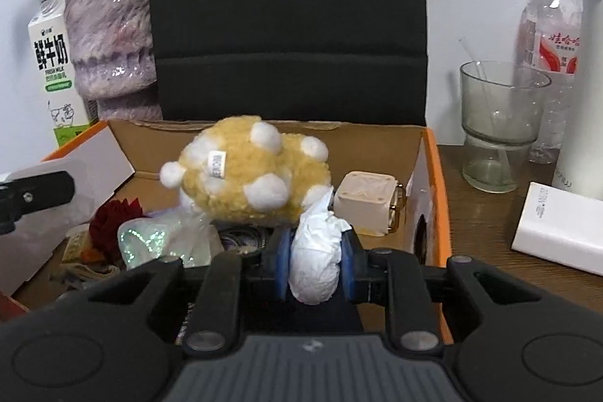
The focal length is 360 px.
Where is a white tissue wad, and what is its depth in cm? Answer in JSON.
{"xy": [314, 262], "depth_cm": 11.3}
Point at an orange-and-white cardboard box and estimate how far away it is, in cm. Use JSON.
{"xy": [122, 156], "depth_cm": 36.2}
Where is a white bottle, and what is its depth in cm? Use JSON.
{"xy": [594, 129], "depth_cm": 22.9}
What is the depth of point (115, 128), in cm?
35.3
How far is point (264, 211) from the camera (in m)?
0.175
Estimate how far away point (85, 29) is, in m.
0.310
